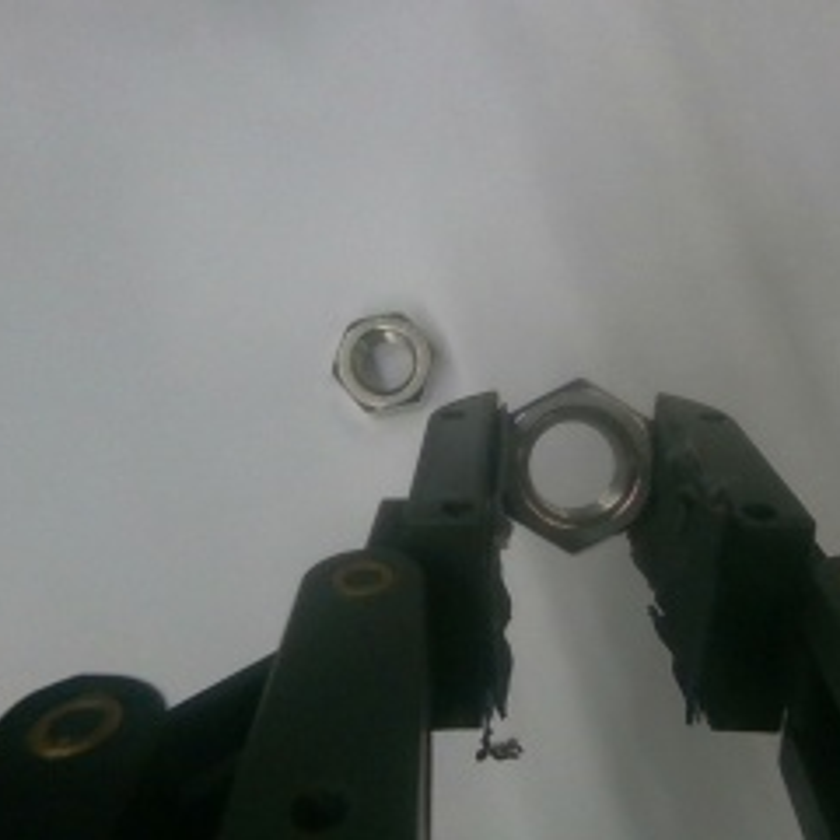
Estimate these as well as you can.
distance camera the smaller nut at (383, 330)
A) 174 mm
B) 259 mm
A)
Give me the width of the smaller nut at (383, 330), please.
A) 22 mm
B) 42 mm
A)
